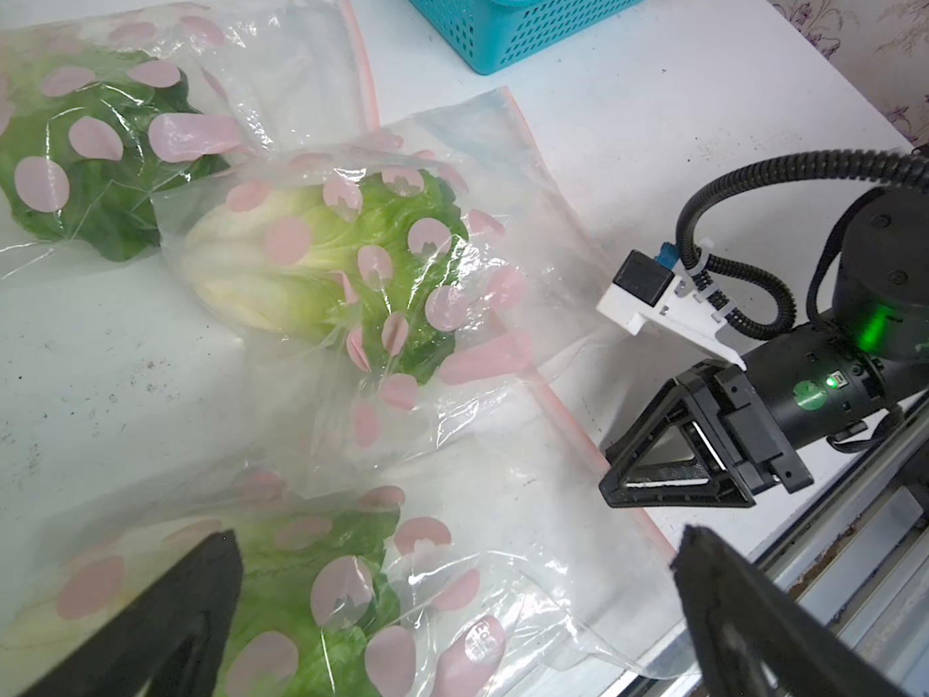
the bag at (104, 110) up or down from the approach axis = up
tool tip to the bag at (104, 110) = 11.1 inches
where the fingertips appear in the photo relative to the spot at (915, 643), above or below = above
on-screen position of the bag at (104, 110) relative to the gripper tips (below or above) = above
